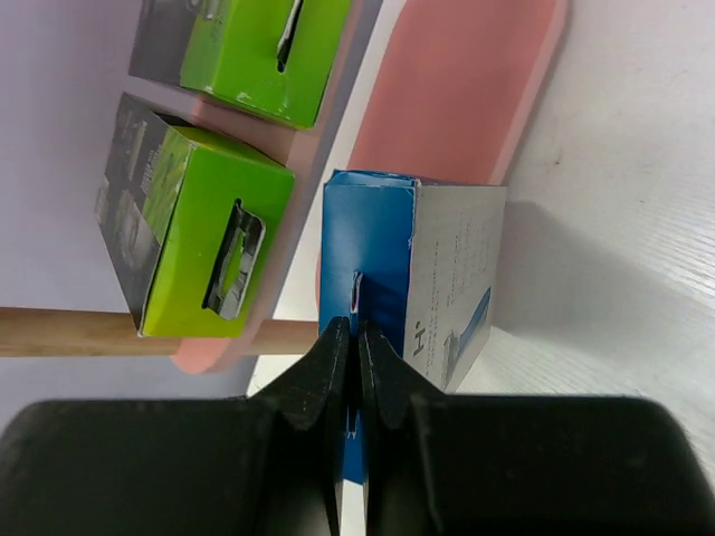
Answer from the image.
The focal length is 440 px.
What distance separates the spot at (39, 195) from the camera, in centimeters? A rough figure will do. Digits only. 43
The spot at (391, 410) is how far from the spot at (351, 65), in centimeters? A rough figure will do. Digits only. 56
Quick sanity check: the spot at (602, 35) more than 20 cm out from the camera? Yes.
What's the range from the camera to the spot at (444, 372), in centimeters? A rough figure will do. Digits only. 20
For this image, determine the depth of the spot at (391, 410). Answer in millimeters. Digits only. 73
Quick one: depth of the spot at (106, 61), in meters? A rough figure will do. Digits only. 0.41
